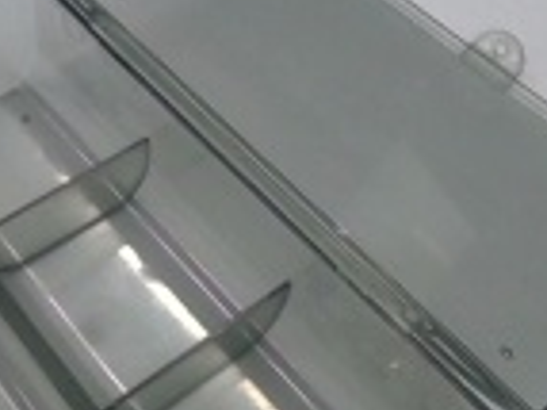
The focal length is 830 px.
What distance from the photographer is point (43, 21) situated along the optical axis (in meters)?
0.25

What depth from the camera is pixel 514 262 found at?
0.26 metres

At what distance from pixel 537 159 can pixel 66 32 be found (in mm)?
154

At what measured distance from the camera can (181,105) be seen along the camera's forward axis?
220 mm

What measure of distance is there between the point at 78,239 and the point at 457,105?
136 millimetres

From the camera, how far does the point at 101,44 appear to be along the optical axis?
0.755ft

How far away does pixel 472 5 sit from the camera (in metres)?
0.33

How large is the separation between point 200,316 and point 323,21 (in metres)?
0.13

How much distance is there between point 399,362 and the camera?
0.20 meters

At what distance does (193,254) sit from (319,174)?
0.170ft

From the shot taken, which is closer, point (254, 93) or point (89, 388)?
point (89, 388)

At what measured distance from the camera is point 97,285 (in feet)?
0.76

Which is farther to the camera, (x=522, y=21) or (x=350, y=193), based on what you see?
(x=522, y=21)

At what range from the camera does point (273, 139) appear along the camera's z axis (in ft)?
0.90

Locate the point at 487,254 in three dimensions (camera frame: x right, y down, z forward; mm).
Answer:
(61, 15, 261)

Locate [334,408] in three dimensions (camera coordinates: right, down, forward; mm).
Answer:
(15, 53, 221)

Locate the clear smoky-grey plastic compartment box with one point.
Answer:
(109, 327)

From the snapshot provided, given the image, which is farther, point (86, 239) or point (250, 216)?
point (86, 239)
